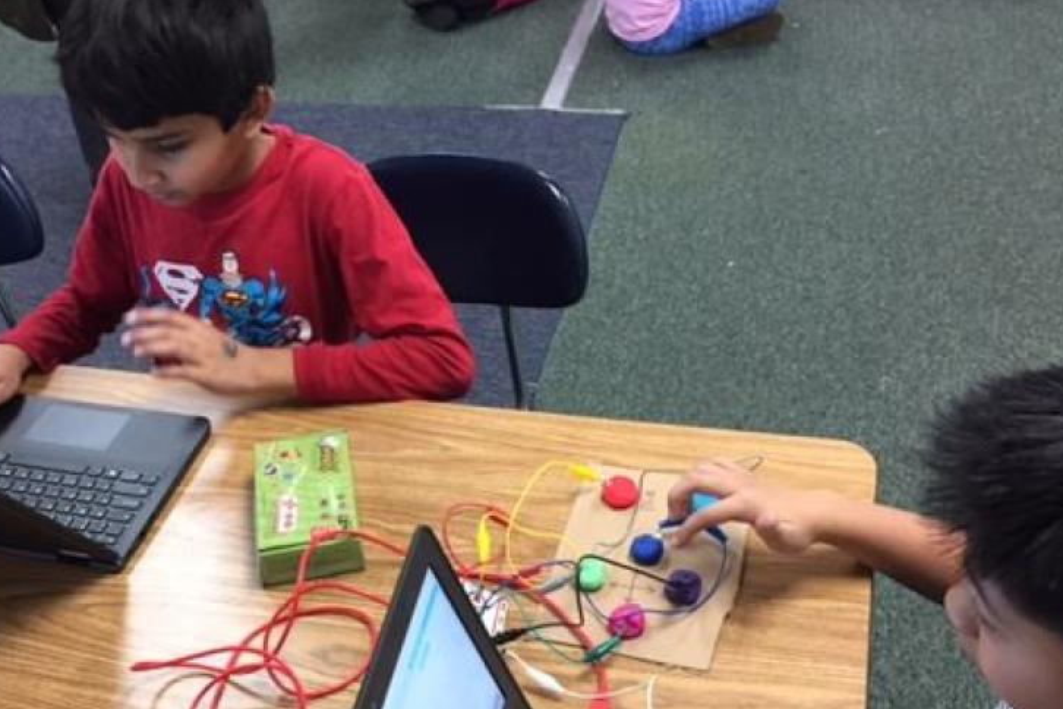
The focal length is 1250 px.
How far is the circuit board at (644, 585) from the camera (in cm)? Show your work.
Opposite edges: (654, 470), (654, 664)
True size ≈ 16.2 cm
Size in pixels = 664 - 470 = 194 px
Depth = focal length · true size / size in pixels = 1250 · 16.2 / 194 = 104.4 cm
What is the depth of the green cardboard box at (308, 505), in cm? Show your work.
Opposite edges: (309, 433), (309, 578)
True size ≈ 13.1 cm
Size in pixels = 578 - 433 = 145 px
Depth = focal length · true size / size in pixels = 1250 · 13.1 / 145 = 112.9 cm
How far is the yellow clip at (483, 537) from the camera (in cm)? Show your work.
Opposite edges: (484, 514), (484, 566)
True size ≈ 4.6 cm
Size in pixels = 566 - 514 = 52 px
Depth = focal length · true size / size in pixels = 1250 · 4.6 / 52 = 110.6 cm
